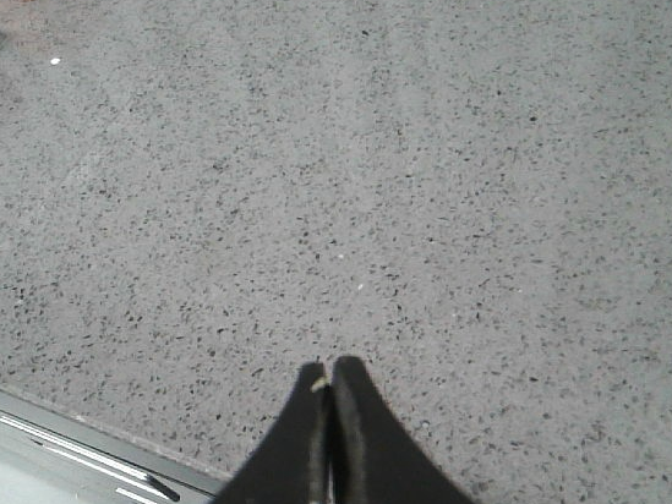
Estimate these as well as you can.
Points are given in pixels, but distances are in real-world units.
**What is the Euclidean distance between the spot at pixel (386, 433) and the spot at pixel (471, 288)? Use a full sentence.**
From the spot at pixel (386, 433) to the spot at pixel (471, 288) it is 7.2in.

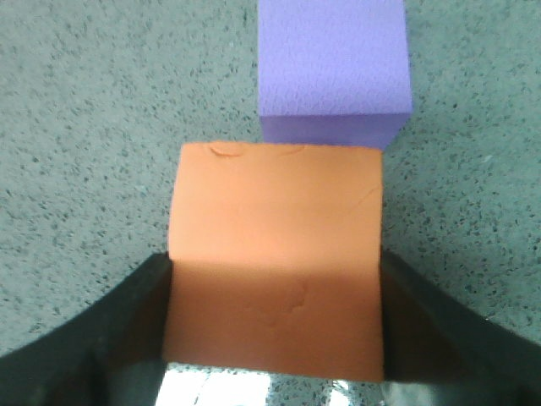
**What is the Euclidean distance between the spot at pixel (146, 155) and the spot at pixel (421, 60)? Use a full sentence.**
From the spot at pixel (146, 155) to the spot at pixel (421, 60) it is 6.3in.

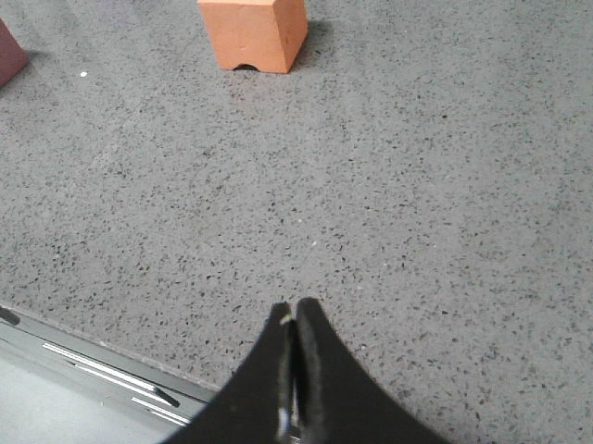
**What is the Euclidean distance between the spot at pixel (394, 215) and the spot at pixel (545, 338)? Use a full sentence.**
From the spot at pixel (394, 215) to the spot at pixel (545, 338) it is 3.9in.

